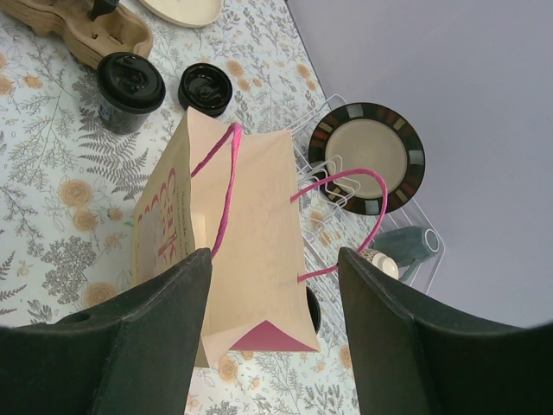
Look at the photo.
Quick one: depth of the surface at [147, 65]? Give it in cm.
46.5 cm
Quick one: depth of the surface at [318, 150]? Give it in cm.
67.9 cm
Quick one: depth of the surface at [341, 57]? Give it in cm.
82.3 cm
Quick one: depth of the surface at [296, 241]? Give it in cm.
31.3 cm
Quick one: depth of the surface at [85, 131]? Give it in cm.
49.6 cm
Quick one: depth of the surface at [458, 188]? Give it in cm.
68.2 cm
